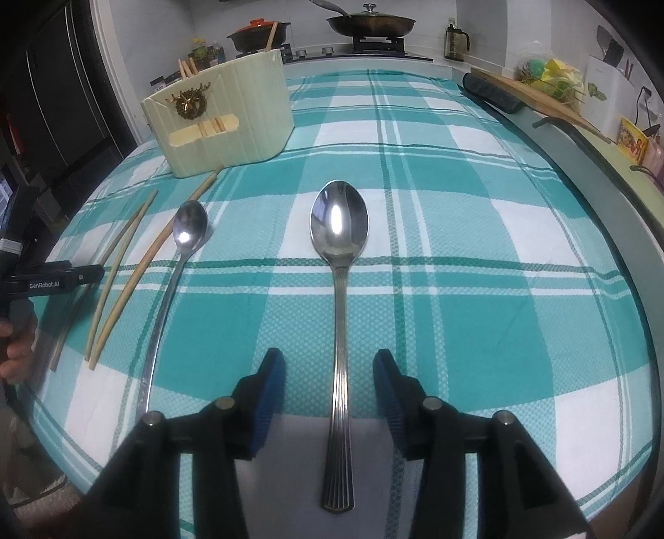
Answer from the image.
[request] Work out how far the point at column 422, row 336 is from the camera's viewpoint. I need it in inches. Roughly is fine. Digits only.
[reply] 5
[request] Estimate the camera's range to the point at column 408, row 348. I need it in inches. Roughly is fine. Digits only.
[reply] 5
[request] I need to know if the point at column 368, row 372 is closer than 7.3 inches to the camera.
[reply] Yes.
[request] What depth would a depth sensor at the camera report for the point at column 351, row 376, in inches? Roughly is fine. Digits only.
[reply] 5
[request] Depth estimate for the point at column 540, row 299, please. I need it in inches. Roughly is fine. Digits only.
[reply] 5
